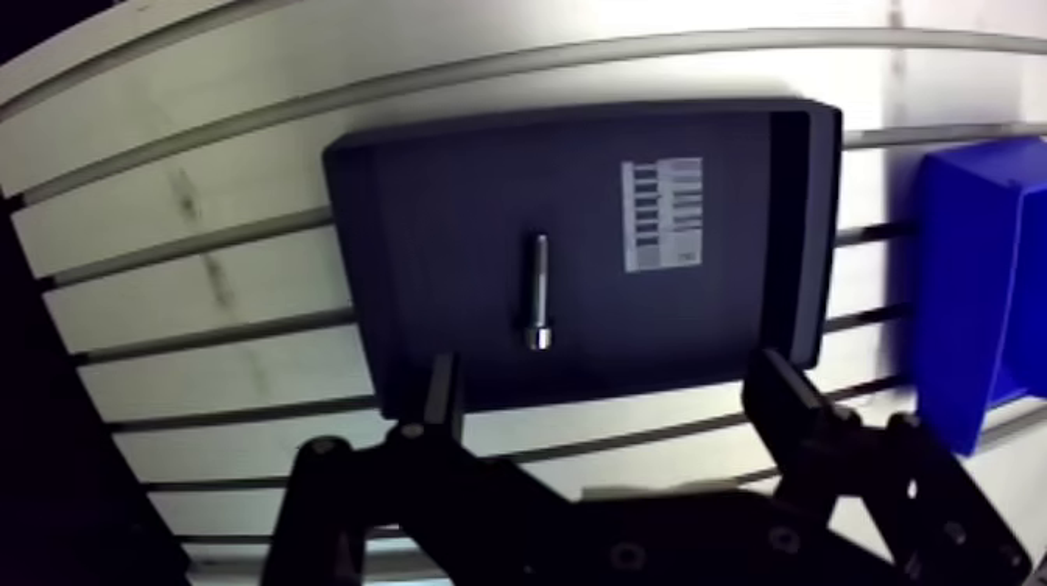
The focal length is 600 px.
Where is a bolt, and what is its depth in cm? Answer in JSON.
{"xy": [538, 292], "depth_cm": 25.6}
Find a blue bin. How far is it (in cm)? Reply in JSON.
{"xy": [974, 296], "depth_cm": 22.2}
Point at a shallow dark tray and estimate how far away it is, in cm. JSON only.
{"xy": [423, 203], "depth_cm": 24.9}
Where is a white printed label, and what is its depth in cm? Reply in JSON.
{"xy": [662, 212], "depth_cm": 25.1}
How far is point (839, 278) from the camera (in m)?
0.27
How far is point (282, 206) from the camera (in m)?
0.25
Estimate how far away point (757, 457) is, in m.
0.32
